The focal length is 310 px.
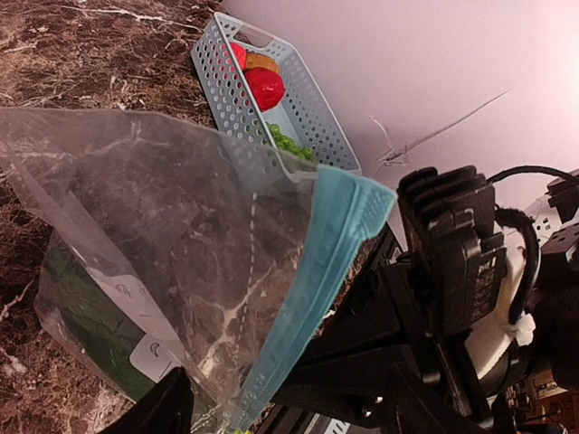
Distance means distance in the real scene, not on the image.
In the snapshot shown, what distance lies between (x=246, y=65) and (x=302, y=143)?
6.86 inches

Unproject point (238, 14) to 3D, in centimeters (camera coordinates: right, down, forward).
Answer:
(-11.1, -52.5, 67.5)

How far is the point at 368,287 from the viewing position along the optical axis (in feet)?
1.655

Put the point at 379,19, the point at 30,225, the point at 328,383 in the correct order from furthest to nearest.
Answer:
the point at 379,19
the point at 30,225
the point at 328,383

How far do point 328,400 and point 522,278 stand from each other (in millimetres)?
108

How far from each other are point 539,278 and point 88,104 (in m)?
0.446

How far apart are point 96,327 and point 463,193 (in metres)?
0.250

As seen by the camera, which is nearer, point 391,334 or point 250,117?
point 391,334

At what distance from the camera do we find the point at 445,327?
3.24 inches

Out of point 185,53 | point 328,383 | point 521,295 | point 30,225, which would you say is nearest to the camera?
point 521,295

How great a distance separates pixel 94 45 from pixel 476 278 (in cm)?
44.9

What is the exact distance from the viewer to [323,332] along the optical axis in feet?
1.323

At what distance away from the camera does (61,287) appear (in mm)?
200

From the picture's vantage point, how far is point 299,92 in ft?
1.781

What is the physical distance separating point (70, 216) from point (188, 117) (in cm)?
21.4

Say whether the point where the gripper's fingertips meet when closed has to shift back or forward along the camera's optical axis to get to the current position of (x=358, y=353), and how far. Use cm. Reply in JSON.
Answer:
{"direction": "forward", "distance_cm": 3.0}

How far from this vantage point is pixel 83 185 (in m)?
0.249

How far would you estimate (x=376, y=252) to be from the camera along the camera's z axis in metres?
0.603

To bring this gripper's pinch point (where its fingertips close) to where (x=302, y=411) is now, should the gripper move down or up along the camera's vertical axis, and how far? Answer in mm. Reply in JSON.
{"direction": "down", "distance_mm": 175}

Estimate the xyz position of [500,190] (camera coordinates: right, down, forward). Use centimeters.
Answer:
(46.2, -5.9, 54.0)

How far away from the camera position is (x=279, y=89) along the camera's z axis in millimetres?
449

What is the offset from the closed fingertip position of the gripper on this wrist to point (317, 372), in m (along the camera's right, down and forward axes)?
(0.013, 0.012, 0.030)

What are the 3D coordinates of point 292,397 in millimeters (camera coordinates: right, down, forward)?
(5, 87, 133)

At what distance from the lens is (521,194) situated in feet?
1.695

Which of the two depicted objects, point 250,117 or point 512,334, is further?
point 250,117

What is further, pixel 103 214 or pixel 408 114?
pixel 408 114

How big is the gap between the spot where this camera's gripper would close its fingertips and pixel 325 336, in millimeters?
46
